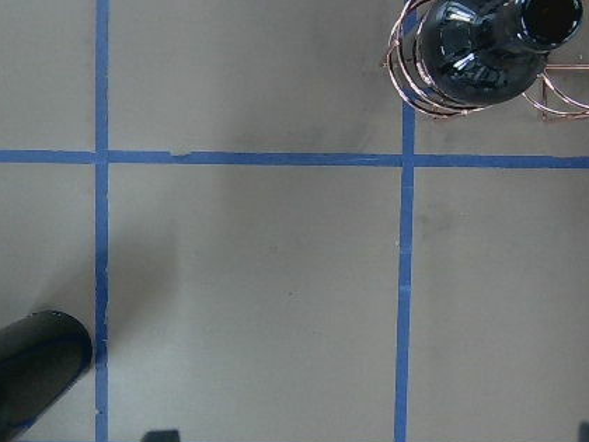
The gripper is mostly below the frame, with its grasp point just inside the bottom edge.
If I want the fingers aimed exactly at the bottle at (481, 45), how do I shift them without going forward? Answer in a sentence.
Move 6.6 cm to the right and 11.7 cm up.
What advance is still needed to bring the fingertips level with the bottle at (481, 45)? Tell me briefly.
Approx. 18.7 cm.
